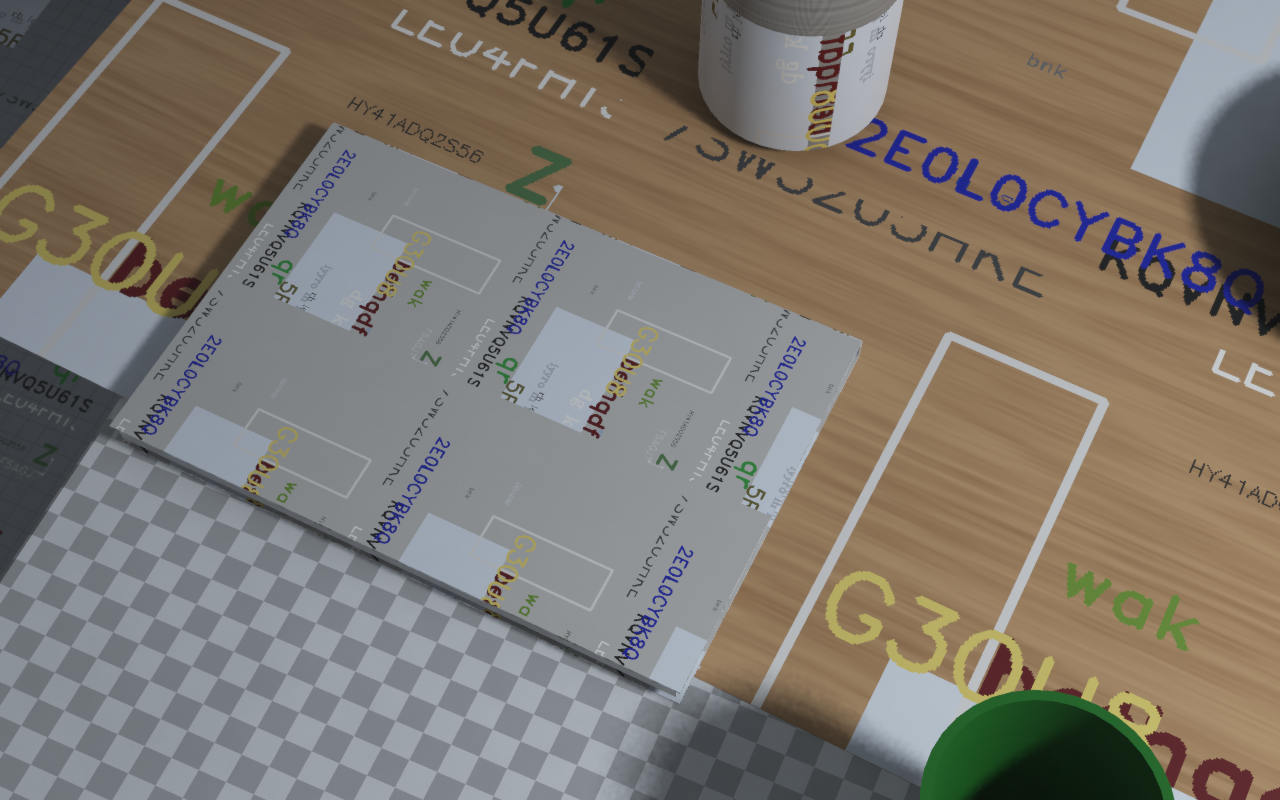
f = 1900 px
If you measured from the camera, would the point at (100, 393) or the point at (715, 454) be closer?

the point at (715, 454)

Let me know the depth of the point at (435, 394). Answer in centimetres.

about 65.6 cm

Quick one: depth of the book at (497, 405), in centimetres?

about 65.4 cm

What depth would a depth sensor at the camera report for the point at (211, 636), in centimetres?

about 62.1 cm

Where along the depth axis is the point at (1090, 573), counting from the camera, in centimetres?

about 63.5 cm

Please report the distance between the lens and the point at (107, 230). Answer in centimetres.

about 70.2 cm

